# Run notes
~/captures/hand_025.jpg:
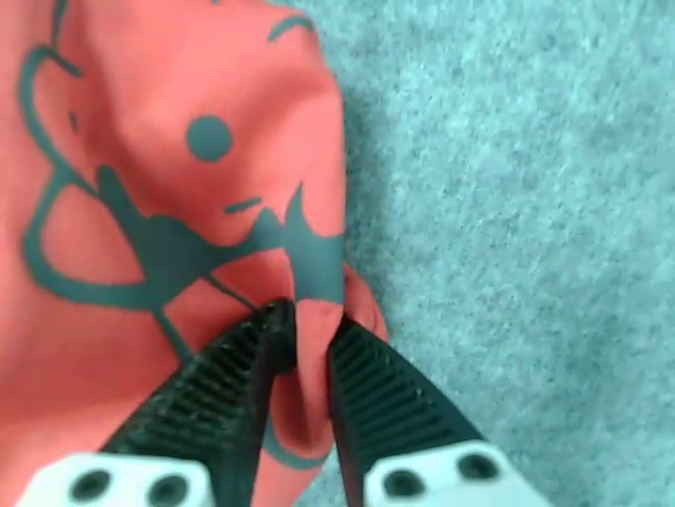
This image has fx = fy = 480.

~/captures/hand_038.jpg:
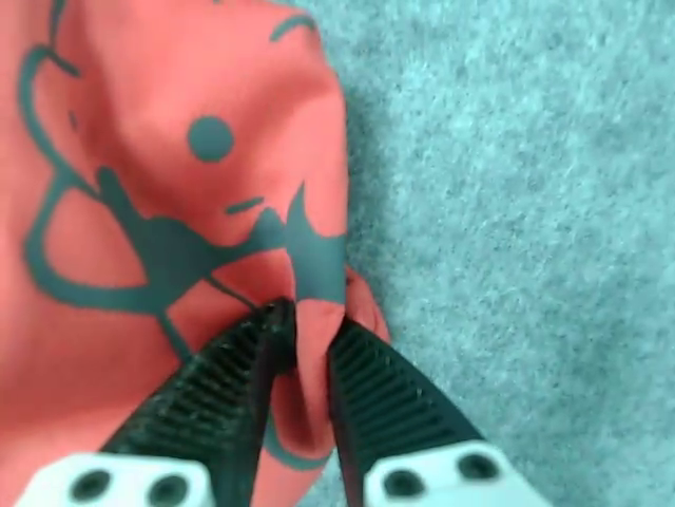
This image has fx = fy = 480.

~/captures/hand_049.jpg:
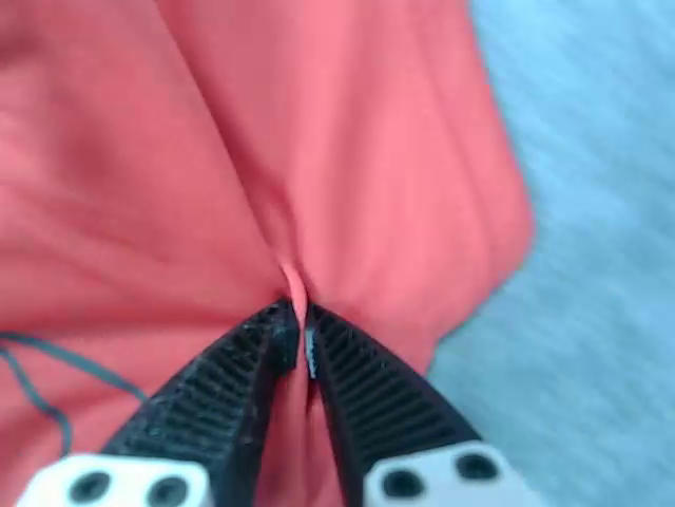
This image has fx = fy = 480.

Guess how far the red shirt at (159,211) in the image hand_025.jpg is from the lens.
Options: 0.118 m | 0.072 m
0.118 m
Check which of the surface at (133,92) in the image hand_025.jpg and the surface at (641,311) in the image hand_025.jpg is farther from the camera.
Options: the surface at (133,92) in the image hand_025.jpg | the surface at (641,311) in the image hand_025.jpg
the surface at (641,311) in the image hand_025.jpg
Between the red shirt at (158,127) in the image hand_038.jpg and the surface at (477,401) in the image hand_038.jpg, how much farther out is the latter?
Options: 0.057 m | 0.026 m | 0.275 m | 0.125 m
0.026 m
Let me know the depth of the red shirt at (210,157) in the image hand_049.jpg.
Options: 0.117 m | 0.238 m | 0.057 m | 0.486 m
0.117 m
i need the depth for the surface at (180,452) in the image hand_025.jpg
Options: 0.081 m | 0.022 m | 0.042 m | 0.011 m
0.081 m
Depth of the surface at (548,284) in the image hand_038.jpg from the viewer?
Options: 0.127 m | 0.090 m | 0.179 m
0.127 m
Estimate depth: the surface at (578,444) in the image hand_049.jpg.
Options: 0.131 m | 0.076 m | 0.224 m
0.131 m
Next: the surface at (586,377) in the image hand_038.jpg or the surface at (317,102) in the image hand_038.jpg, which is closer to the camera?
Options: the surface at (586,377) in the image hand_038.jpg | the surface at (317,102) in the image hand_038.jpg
the surface at (317,102) in the image hand_038.jpg
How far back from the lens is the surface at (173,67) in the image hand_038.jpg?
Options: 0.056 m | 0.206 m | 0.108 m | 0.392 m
0.108 m
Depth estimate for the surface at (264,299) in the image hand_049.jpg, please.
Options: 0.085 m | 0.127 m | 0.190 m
0.127 m
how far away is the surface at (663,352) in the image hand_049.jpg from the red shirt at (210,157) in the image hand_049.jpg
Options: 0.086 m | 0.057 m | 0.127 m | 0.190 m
0.127 m
